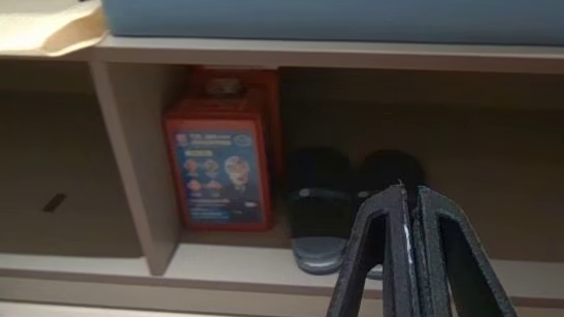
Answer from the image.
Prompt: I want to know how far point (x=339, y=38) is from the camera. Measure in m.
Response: 0.737 m

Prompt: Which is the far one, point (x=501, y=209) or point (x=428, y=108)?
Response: point (x=428, y=108)

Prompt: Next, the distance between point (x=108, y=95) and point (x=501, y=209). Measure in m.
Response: 0.605 m

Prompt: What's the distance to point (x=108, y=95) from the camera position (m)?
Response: 0.803 m

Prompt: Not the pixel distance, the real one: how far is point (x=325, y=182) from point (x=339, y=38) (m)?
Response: 0.359 m

